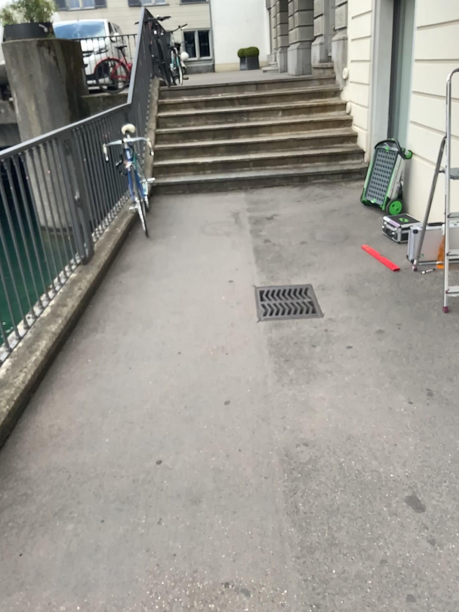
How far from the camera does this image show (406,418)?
2.35 meters

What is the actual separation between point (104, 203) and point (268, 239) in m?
1.55

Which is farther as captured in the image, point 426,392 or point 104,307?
point 104,307

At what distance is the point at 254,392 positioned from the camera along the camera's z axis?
2.64 m

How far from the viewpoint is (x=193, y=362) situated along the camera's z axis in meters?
2.94

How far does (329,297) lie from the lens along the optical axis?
366 cm

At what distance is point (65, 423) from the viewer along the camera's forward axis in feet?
8.12

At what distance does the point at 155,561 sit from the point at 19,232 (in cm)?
191

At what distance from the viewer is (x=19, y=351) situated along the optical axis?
2.79 m

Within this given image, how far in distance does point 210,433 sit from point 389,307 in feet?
5.49

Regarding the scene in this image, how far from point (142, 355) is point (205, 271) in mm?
1377

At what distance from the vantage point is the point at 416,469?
207cm

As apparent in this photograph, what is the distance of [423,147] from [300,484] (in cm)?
365

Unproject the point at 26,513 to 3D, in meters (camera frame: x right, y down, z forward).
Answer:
(-0.77, 0.78, 1.98)

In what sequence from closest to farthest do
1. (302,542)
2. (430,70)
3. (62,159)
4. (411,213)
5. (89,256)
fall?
(302,542)
(62,159)
(89,256)
(430,70)
(411,213)

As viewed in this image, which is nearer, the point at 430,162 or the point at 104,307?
the point at 104,307

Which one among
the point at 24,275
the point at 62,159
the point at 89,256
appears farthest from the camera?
the point at 89,256

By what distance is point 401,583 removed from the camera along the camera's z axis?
5.35 ft

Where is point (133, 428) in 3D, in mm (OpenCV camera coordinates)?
(-447, 568, 2417)

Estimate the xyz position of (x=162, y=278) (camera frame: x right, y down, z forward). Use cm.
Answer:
(-54, -22, 415)

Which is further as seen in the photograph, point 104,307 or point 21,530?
point 104,307

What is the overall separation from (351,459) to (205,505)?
2.06 feet

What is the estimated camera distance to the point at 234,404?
2.56 metres
